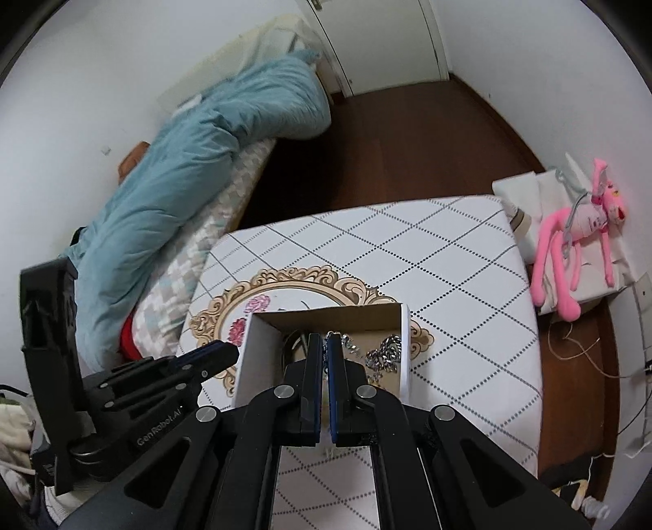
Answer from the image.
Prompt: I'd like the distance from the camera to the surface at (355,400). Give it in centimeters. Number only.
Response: 7.7

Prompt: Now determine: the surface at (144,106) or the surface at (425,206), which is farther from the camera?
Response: surface at (144,106)

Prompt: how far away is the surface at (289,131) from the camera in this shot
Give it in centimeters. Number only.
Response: 86.9

